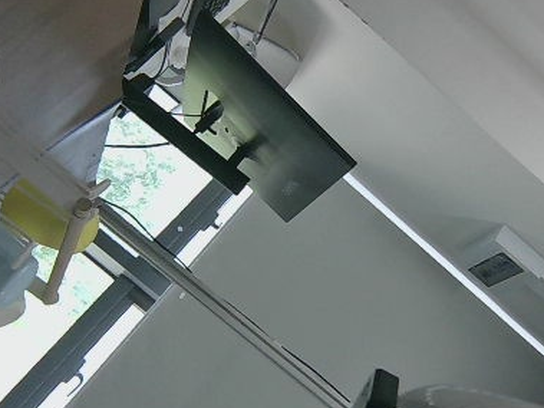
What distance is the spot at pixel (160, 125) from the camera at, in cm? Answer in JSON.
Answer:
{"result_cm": 120.5}
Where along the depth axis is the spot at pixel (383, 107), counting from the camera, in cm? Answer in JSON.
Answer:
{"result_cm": 252.8}
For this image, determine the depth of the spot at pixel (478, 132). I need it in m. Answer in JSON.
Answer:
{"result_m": 2.330}
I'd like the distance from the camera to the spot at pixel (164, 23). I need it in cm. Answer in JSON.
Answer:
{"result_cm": 125.6}
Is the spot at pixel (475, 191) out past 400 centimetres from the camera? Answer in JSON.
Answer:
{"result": false}
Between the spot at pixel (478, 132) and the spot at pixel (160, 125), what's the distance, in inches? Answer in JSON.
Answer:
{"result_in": 57.7}
